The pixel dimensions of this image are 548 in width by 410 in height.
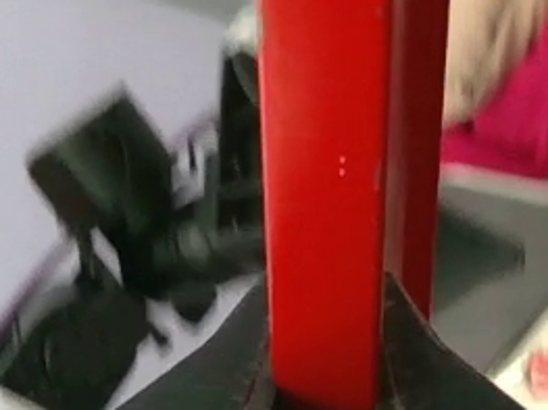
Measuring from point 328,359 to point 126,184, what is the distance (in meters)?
0.37

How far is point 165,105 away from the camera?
37.35 inches

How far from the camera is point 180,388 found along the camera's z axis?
0.314ft

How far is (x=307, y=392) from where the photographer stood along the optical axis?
94mm

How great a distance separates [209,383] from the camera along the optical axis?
0.10 meters

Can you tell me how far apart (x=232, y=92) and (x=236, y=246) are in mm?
75

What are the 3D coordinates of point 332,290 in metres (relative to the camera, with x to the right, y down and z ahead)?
(0.006, 0.008, 0.088)

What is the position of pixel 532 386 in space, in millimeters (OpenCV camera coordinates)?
(190, 133, 652)

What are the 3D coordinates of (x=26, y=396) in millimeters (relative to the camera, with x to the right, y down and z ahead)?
(-118, 92, 447)

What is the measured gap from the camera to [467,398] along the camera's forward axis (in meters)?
0.09

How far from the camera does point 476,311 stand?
2.460ft

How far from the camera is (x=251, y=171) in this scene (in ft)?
1.28

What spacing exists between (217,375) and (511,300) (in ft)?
2.10

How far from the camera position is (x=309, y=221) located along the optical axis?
3.34 inches

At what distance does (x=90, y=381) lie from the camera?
45.4 cm
